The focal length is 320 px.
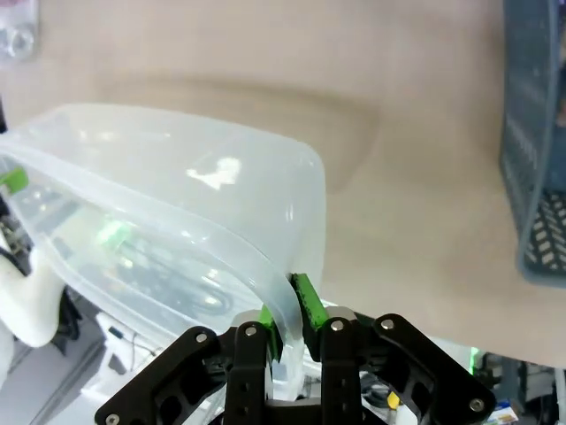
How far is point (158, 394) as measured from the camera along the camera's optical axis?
0.081 metres

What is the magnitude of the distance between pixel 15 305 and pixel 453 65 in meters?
0.770

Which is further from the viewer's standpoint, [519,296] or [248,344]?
[519,296]

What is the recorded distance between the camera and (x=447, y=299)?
1.109 feet

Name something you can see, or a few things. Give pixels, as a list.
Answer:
- tub [178,177]

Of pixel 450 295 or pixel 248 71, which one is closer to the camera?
pixel 248 71

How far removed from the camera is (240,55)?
27.4cm

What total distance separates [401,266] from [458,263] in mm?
64

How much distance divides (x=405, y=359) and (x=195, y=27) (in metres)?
0.320

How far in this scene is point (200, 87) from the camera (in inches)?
12.14

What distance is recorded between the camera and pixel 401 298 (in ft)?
1.190

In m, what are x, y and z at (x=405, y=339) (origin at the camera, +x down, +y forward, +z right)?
(0.040, 0.096, 0.040)

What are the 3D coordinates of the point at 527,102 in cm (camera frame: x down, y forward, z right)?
(-7.1, 14.7, 14.9)

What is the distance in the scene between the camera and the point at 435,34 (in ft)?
0.669

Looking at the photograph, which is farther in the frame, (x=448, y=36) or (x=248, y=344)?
(x=448, y=36)

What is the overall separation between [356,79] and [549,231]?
0.649 feet

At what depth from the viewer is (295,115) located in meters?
0.290

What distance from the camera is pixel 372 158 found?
0.935ft
